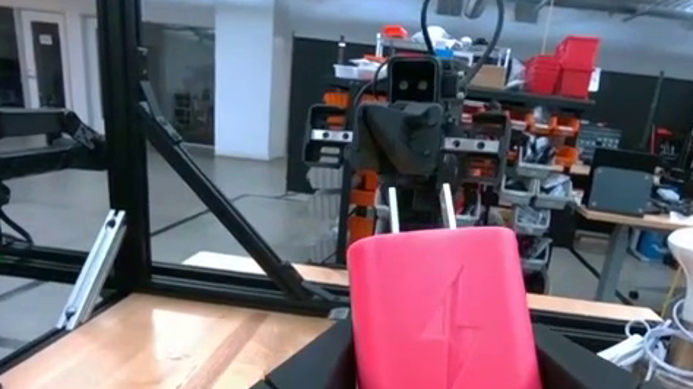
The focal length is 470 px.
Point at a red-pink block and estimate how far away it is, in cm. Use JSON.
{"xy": [437, 337], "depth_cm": 8.5}
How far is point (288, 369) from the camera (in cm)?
7.7
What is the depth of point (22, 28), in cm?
447.1
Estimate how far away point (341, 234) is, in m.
2.699
